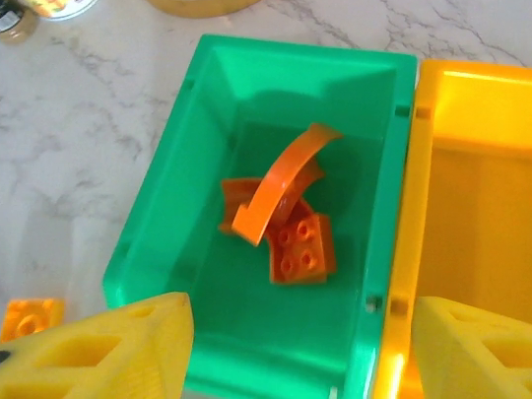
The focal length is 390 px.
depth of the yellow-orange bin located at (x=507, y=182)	24cm
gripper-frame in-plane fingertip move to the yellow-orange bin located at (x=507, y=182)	right 13cm, down 4cm
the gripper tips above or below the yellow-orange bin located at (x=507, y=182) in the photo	below
